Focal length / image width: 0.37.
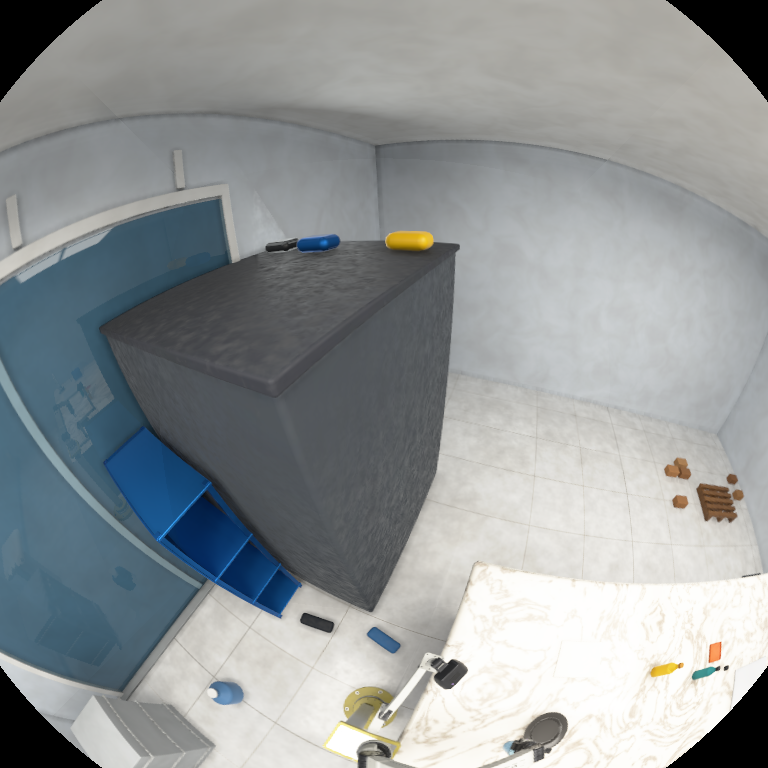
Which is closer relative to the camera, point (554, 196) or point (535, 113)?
point (535, 113)

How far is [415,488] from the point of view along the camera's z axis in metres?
1.883

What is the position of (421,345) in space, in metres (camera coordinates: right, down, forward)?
(0.165, -0.169, 1.249)

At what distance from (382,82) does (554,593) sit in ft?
9.892

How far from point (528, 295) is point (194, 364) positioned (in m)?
3.585

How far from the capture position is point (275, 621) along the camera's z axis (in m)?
1.576

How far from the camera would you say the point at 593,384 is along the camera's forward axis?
331.4 cm

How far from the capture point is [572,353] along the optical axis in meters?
3.255

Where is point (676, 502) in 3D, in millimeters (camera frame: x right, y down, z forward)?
(3315, 1343, 1825)

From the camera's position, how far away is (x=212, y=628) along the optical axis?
4.661 feet

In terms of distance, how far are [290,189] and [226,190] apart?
0.696 m

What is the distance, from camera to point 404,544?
6.846 feet

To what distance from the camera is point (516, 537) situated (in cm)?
209.9

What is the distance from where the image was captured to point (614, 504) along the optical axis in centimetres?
213.4

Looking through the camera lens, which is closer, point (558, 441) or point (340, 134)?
point (340, 134)

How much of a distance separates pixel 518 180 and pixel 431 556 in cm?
390.2

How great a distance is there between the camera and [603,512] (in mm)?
2098

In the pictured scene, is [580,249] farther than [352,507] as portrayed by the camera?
Yes

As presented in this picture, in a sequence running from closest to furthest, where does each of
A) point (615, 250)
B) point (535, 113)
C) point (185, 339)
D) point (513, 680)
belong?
point (185, 339), point (513, 680), point (535, 113), point (615, 250)

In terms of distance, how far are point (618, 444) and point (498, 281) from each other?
2.633 meters

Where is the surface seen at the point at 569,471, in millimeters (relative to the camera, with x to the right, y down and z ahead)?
(2031, 958, 2591)

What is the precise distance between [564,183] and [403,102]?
2039 millimetres

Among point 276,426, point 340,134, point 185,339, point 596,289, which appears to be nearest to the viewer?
point 276,426
